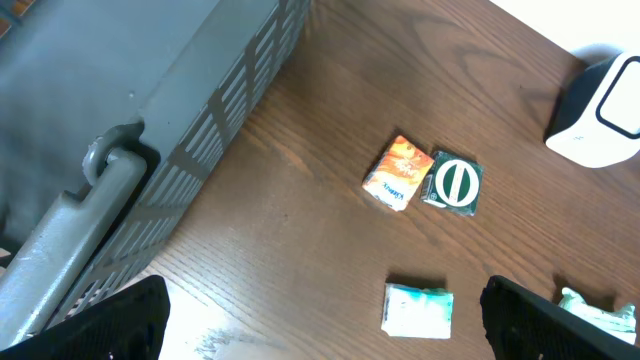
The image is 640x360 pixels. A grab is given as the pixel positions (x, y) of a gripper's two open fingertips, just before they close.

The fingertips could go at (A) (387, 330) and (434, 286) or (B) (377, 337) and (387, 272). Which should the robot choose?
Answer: B

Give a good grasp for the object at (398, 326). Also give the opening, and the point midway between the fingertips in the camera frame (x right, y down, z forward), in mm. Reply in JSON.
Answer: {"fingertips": [[408, 340], [412, 276]], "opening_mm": 72, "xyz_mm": [102, 148, 376]}

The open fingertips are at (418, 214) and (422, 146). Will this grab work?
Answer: Yes

